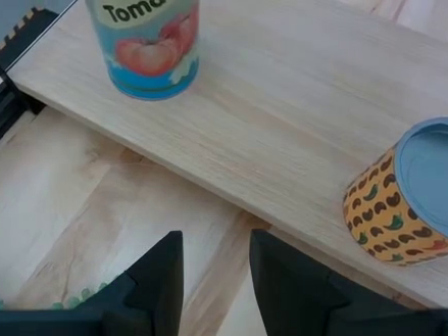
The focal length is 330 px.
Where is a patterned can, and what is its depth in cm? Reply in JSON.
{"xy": [426, 202], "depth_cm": 15.3}
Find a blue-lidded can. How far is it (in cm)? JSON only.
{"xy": [147, 29], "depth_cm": 18.1}
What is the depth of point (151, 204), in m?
0.254
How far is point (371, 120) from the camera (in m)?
0.228
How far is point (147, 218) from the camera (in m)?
0.250
